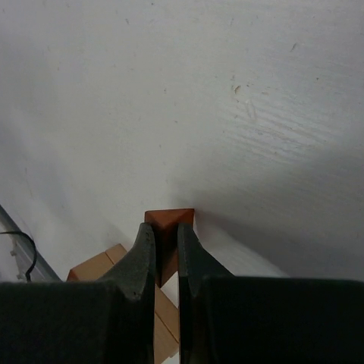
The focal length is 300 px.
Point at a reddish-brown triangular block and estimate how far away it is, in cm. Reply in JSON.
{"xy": [171, 218], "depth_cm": 14.6}
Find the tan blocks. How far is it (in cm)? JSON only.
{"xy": [99, 265], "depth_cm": 22.6}
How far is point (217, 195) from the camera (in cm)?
15.3
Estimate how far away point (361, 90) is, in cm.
9.5
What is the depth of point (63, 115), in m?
0.258
